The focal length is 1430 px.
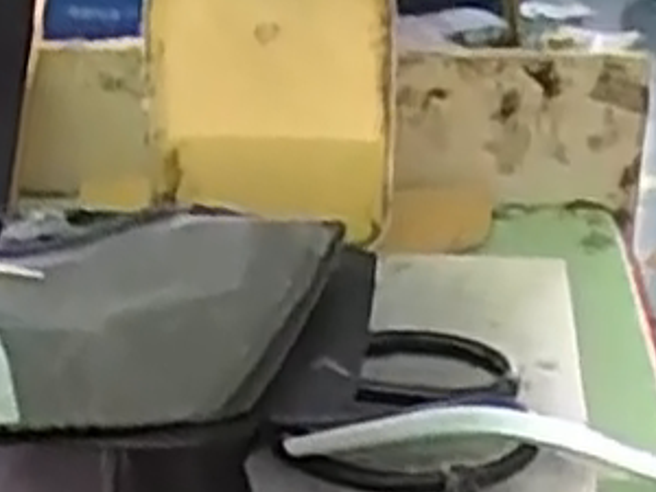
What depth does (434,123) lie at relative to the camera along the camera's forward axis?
717 millimetres

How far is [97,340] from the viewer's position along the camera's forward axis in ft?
1.301

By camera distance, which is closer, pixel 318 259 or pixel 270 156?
pixel 318 259

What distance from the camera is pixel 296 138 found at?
2.047ft

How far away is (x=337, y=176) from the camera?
635 mm

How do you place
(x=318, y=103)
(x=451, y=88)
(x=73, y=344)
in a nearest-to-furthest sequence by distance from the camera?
(x=73, y=344)
(x=318, y=103)
(x=451, y=88)

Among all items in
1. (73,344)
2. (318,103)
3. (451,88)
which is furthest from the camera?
(451,88)

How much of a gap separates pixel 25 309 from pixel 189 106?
0.226 meters

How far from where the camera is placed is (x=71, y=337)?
0.397m

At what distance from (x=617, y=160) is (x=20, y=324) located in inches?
16.29

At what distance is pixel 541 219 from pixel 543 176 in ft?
0.076

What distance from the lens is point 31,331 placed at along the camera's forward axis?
0.396m

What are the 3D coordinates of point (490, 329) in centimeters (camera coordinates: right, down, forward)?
(6.6, 3.4, 58.2)

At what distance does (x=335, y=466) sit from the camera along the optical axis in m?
0.496

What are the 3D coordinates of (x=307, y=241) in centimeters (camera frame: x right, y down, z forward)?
(-0.6, -0.1, 40.8)

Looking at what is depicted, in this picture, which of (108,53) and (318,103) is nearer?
(318,103)

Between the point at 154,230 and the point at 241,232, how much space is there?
27mm

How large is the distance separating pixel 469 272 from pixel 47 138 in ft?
0.790

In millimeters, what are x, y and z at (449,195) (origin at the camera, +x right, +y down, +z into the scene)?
(62, -26, 736)

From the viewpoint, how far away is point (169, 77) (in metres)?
0.607

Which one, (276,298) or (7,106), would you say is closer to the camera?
(276,298)

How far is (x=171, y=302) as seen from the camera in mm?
404

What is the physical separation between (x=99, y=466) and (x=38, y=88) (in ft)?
1.109
